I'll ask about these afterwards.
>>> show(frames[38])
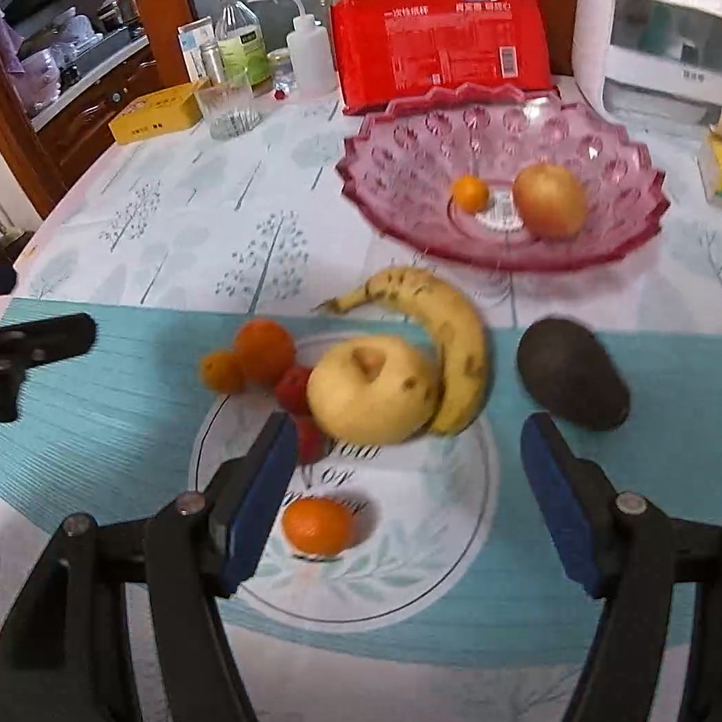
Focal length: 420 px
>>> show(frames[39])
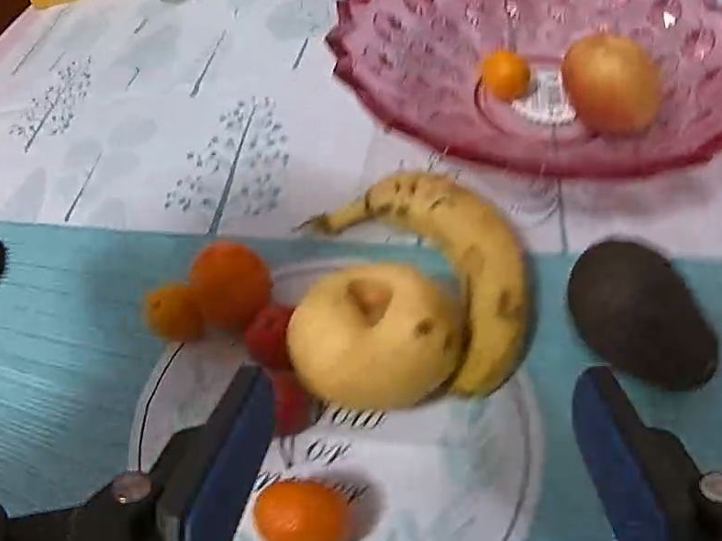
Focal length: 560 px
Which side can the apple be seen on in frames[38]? right
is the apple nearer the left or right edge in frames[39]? right
